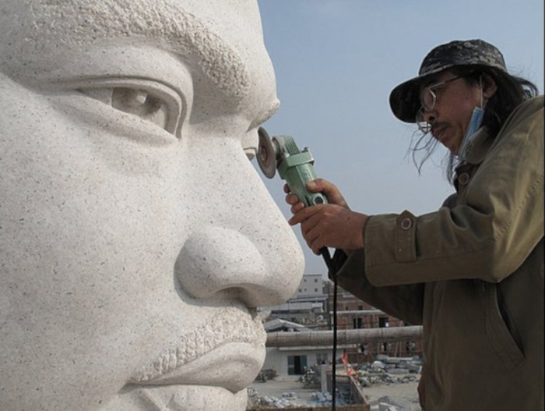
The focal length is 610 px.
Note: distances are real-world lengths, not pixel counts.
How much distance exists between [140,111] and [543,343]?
1021 mm

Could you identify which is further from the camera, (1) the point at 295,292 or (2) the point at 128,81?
(1) the point at 295,292

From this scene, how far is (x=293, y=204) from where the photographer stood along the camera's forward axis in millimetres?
1637

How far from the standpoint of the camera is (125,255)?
3.79ft

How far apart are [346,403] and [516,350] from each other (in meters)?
2.24

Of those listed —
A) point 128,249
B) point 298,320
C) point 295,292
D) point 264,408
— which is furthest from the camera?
point 298,320

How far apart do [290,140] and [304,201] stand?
0.53 feet

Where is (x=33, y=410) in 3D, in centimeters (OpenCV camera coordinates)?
(-44, 37, 112)

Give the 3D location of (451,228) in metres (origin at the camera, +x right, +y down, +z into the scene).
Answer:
(0.39, 0.05, 1.33)

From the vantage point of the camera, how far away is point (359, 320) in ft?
19.9

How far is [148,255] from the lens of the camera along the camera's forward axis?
118 cm

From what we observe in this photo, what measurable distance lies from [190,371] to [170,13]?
715 millimetres

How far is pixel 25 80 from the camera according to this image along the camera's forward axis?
46.6 inches

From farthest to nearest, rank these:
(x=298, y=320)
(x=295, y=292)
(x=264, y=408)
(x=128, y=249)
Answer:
(x=298, y=320) → (x=264, y=408) → (x=295, y=292) → (x=128, y=249)

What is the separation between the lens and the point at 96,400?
45.6 inches

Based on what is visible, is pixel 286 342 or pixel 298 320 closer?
pixel 286 342

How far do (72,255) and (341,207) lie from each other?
703 mm

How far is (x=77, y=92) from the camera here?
119 centimetres

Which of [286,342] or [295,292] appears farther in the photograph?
[286,342]

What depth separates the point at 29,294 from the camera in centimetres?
110

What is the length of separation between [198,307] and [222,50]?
54cm

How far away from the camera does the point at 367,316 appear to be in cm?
547

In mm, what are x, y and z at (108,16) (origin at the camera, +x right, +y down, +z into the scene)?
(-314, -361, 1179)
